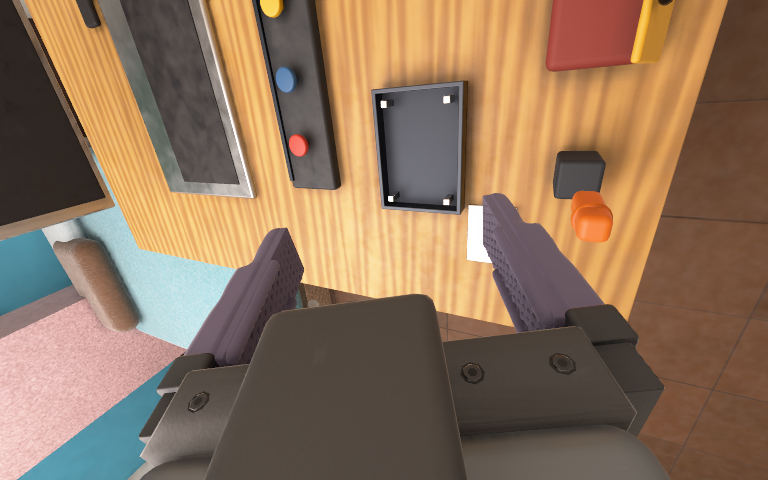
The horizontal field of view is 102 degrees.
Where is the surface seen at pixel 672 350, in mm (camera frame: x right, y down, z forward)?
(1160, 444, 1258)

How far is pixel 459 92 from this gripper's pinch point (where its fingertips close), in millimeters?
416

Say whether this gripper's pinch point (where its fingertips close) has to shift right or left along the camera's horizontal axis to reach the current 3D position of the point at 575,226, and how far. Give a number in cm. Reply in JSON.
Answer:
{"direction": "right", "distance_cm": 19.0}

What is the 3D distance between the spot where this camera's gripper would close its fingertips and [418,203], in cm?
47.6

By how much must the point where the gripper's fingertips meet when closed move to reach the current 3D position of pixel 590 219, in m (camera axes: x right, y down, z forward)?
(0.190, -0.016, 0.132)

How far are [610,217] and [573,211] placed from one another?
0.037 m

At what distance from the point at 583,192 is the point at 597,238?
3.11 inches

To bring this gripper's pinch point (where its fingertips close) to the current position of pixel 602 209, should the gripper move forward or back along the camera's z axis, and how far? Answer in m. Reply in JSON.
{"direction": "forward", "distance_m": 0.143}

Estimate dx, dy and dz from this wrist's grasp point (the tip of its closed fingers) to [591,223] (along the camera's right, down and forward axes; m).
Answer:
(0.191, -0.013, 0.132)

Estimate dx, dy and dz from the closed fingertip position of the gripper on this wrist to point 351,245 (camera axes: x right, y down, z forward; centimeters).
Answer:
(-8.0, 1.6, 60.2)

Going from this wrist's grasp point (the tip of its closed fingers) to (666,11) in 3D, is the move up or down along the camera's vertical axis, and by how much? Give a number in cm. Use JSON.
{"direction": "up", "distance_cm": 22.9}

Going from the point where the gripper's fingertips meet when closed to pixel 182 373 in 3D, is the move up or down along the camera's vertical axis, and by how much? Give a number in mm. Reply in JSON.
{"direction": "down", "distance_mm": 40}

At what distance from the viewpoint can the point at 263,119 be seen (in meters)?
0.713

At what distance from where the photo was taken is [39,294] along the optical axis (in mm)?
2193

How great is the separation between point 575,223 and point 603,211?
0.026m

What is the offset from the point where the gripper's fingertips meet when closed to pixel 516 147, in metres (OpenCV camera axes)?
(0.219, -0.151, 0.362)

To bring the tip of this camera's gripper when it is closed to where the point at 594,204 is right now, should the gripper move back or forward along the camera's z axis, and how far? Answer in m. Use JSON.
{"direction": "forward", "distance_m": 0.149}

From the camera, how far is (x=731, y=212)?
1.006 metres

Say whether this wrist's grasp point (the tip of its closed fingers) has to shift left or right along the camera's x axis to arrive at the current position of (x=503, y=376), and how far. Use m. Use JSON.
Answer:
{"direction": "right", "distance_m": 0.023}

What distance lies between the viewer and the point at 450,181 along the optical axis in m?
0.581
